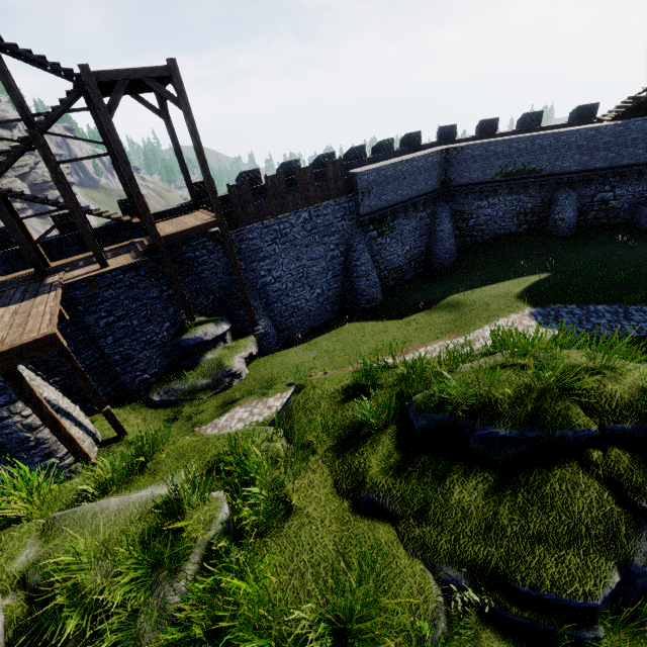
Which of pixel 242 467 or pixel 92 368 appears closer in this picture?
pixel 242 467

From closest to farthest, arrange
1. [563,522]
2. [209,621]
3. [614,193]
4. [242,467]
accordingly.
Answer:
[209,621], [563,522], [242,467], [614,193]

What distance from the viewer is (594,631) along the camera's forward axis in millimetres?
3643

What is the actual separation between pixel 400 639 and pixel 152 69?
17.1 metres

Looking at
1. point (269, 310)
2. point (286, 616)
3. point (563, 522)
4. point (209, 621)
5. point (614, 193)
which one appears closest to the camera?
point (209, 621)

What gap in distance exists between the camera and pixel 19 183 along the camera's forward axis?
71938mm

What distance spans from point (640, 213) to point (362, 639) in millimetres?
30635

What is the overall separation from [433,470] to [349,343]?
13860 mm

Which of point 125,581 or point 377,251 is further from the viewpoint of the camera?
point 377,251

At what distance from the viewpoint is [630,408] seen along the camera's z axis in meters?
4.59

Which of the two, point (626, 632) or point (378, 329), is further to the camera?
point (378, 329)

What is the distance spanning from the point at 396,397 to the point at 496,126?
2763 centimetres

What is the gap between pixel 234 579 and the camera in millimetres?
3805

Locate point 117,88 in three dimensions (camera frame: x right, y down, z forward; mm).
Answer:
(-7447, -8509, 11711)

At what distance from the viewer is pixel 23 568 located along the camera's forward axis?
3.90 m

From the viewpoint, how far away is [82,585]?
147 inches

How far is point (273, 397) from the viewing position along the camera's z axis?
13617 millimetres

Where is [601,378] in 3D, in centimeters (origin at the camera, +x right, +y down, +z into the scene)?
(424, 84, 494)

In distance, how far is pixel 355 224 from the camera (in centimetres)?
2141

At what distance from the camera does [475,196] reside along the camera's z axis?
80.3 ft

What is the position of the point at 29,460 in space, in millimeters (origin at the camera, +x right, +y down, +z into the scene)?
(-10057, 4691, 11078)

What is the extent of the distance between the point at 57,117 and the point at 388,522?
17280 mm

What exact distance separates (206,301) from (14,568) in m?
14.3
